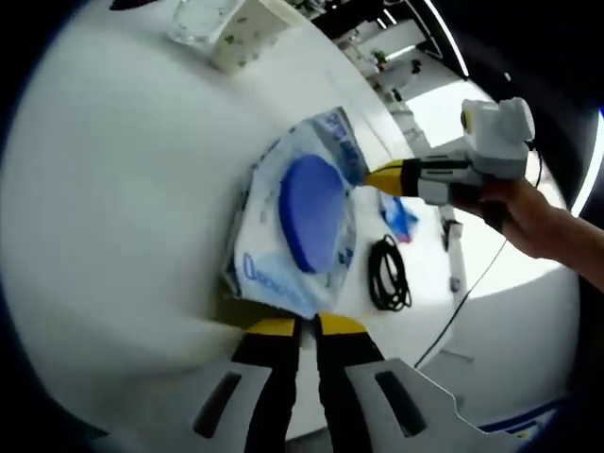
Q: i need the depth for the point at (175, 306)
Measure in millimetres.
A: 82
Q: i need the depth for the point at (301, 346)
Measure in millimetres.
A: 134
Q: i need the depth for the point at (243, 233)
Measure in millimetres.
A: 114
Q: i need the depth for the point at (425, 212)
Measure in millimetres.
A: 772
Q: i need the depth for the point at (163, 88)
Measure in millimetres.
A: 93
